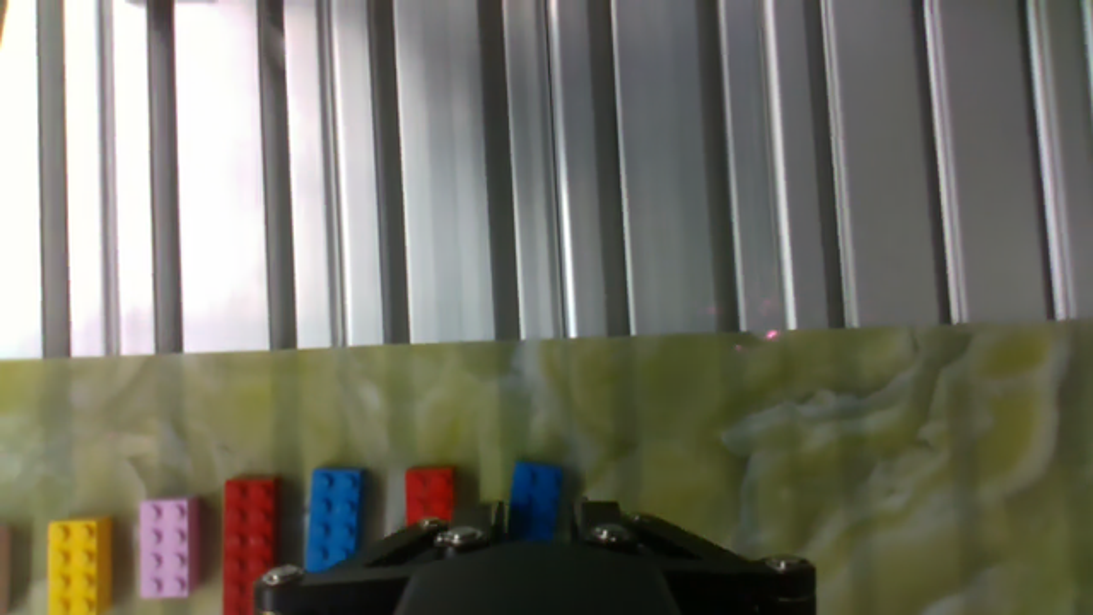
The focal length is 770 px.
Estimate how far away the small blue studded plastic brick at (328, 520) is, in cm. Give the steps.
Actual size ~ 1.7 cm
Edges: (310, 519), (361, 523)
Size in the image = sqrt((361 - 310)**2 + (523 - 519)**2) = 51 px
Distance from the camera = focal length * actual size / size in the image = 770 * 1.7 / 51 = 25.7 cm
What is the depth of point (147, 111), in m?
0.279
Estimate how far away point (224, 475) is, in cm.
27.0
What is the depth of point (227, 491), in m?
0.260
